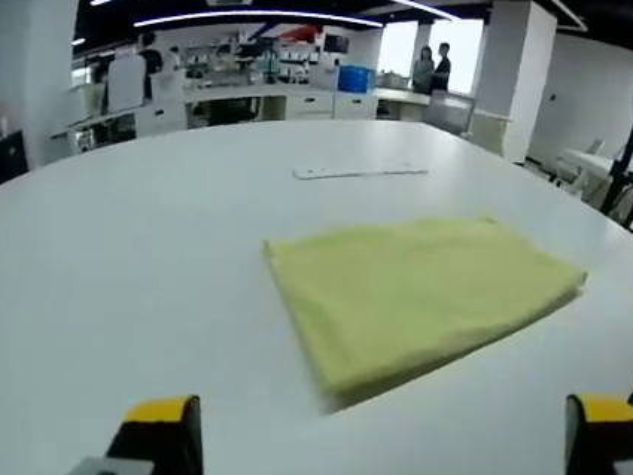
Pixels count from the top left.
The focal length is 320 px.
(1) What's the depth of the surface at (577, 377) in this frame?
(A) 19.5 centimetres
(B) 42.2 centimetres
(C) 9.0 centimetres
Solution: (A) 19.5 centimetres
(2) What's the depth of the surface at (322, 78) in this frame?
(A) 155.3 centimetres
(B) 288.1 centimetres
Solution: (B) 288.1 centimetres
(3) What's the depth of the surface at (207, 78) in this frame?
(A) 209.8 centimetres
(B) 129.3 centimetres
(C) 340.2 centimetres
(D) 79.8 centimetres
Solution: (C) 340.2 centimetres
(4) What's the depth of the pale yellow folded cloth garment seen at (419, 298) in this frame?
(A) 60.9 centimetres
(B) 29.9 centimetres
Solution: (B) 29.9 centimetres
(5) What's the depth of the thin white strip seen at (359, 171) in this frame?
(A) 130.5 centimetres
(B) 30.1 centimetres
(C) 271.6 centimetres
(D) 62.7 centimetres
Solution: (D) 62.7 centimetres
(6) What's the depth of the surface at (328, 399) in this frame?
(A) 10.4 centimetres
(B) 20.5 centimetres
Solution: (B) 20.5 centimetres
